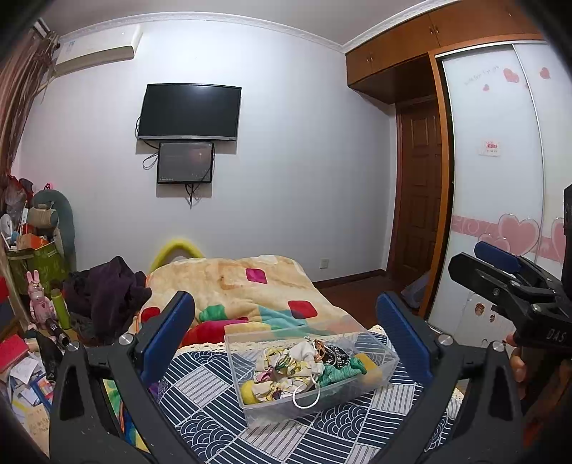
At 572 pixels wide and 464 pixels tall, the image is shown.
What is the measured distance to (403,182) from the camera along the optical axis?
2061 millimetres

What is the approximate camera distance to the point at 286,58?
1.494 meters

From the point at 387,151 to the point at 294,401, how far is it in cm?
247.6

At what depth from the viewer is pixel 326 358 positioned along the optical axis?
30.5 centimetres

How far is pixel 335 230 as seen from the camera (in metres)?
2.019

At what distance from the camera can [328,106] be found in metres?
1.749

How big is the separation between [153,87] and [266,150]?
1010 millimetres

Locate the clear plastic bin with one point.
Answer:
(379, 383)

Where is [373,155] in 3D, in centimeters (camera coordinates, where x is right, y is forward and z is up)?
(90.3, 205.9, 78.3)

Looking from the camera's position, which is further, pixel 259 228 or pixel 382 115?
pixel 382 115

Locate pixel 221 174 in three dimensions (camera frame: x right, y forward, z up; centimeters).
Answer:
(-46.6, 150.2, 41.1)

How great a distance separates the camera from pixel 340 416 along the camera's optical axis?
237 mm

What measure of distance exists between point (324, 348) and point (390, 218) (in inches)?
88.65

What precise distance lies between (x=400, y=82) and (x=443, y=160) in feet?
3.315

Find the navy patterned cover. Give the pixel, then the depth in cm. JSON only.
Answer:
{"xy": [200, 392], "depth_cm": 26.2}

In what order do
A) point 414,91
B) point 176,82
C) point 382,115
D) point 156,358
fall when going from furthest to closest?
1. point 382,115
2. point 414,91
3. point 176,82
4. point 156,358

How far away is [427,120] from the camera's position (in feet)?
5.432

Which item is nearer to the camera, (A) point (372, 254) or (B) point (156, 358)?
(B) point (156, 358)

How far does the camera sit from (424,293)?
122.7 cm
